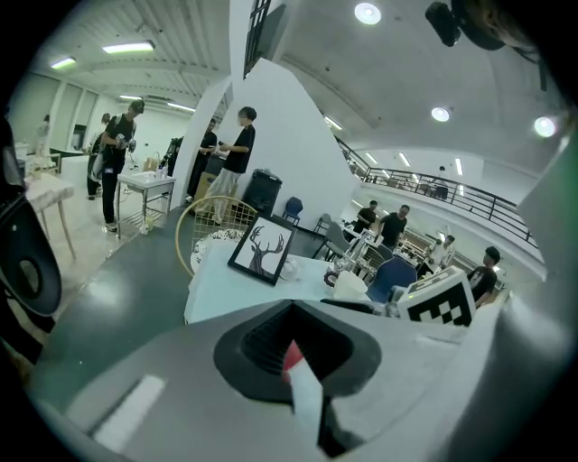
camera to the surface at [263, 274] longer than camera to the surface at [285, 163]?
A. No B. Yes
A
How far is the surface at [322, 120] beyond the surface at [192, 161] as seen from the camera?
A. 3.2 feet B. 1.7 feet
A
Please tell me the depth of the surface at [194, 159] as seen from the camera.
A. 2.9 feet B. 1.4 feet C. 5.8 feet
C
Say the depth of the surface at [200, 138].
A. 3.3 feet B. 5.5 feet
B
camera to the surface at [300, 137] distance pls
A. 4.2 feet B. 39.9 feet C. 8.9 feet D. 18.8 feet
C
